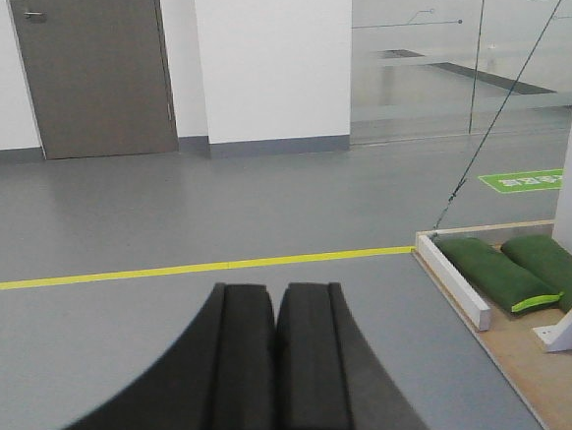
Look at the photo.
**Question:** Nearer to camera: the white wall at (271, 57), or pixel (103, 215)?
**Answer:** pixel (103, 215)

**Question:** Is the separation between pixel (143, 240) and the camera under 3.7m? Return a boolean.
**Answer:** True

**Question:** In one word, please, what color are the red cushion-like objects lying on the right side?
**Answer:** Green

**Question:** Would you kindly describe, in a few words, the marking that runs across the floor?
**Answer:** A long yellow stripe

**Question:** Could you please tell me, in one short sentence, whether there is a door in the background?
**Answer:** Yes, there is a door in the background.

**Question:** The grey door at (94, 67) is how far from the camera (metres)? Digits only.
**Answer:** 3.09

